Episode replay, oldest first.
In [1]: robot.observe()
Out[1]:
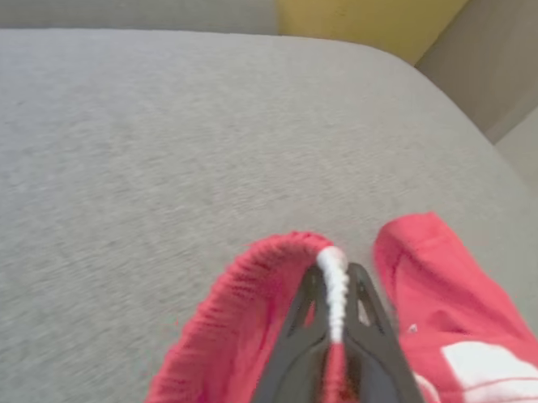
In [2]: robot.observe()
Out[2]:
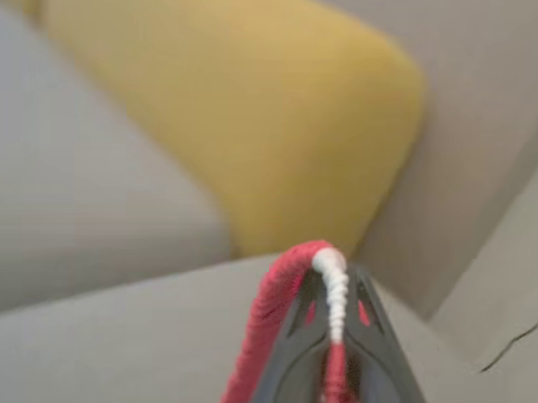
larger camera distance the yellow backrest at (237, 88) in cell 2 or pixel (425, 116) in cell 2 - Pixel (425, 116) in cell 2
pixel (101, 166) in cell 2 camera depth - 671 millimeters
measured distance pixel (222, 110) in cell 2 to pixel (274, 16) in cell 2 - 169 millimeters
